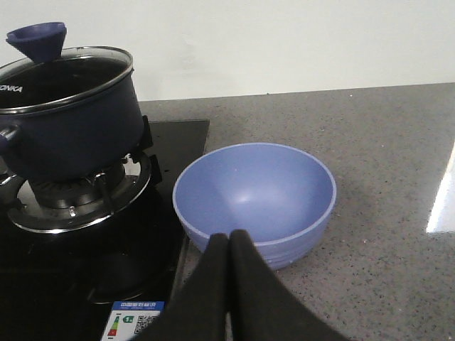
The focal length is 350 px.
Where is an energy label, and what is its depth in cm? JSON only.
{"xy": [135, 319], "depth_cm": 30.1}
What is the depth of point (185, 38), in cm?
61.5
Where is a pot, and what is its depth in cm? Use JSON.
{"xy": [70, 134], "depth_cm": 34.4}
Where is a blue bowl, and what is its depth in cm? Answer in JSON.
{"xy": [255, 192], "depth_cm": 40.6}
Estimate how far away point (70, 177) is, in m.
0.370
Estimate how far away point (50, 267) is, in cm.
35.7
